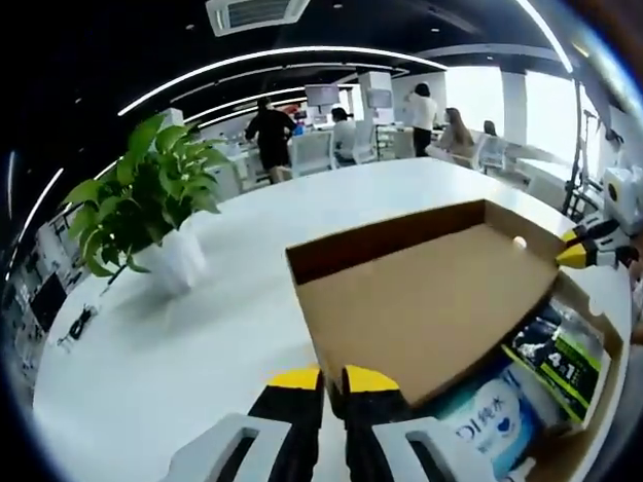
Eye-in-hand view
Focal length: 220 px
The range from the camera to pixel (251, 290) is 35.0 cm.
Of pixel (503, 362) and pixel (457, 197), the one in front from the camera's view is pixel (503, 362).
From the camera's viewpoint, the closer of pixel (289, 175) and pixel (305, 189) is pixel (305, 189).
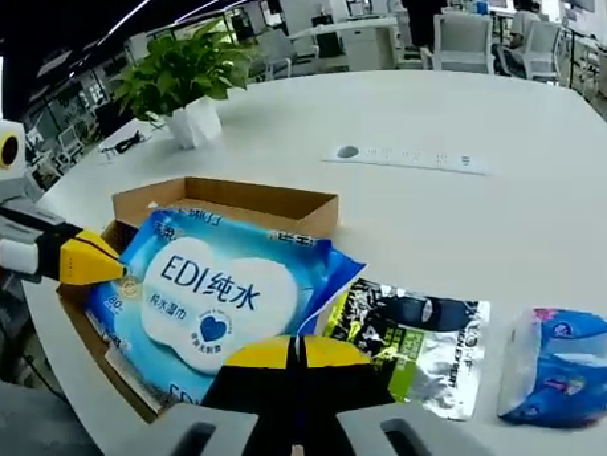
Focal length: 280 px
The range from the camera to pixel (286, 171) is 50.3 cm.
Of pixel (224, 345) and pixel (365, 123), the one in front from the camera's view is pixel (224, 345).
From the camera's viewpoint, the closer of pixel (141, 180) and pixel (184, 184) is pixel (184, 184).
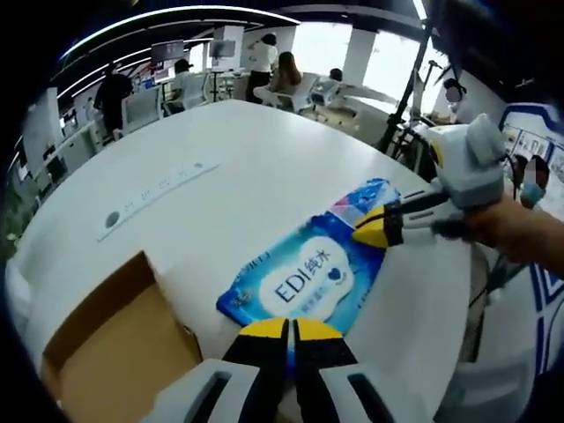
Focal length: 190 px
The range from the camera to pixel (195, 285) is 19.5 cm.
Of pixel (423, 336) and pixel (312, 102), the one in front from the camera's view is pixel (423, 336).
From the camera's viewpoint, the closer of pixel (390, 94) and pixel (397, 204) is pixel (397, 204).
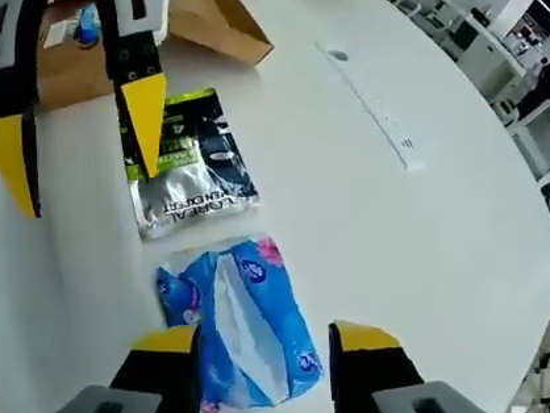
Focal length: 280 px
The range from the camera to pixel (398, 75) is 49.2 cm.
Of pixel (83, 125) and pixel (173, 82), the one in front from the camera's view is pixel (83, 125).
From the camera's viewpoint, the closer of pixel (467, 69) and pixel (495, 224) is pixel (495, 224).
